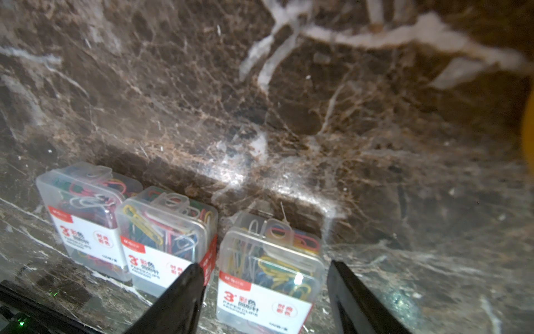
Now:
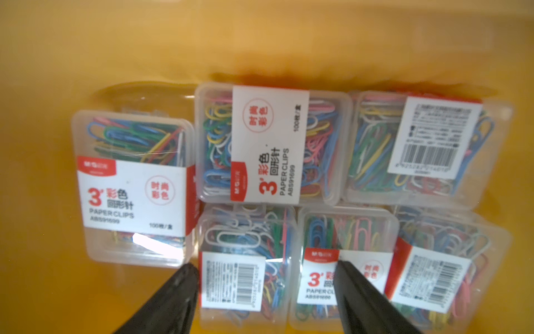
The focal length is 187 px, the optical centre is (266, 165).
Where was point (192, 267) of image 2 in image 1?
on the gripper
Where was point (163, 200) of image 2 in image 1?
moved
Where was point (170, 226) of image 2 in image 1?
moved
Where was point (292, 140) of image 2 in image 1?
out of view
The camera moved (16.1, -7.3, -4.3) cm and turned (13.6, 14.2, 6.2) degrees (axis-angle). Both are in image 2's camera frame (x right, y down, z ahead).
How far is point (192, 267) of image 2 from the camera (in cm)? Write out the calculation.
Match in image 1: it moves with the camera, so can't triangulate
Estimated depth ≈ 9.1 cm
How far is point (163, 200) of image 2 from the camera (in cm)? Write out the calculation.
Match in image 1: it moved, so can't triangulate
Estimated depth ≈ 8.7 cm
